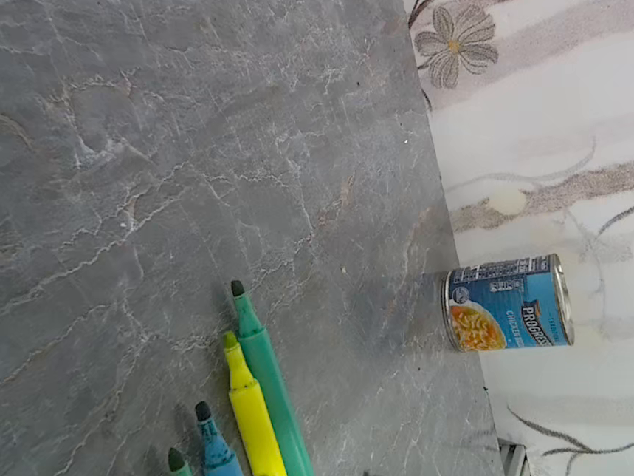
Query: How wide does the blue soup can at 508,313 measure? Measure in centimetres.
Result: 11.0 cm
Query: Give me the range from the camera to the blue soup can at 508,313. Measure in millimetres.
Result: 476 mm
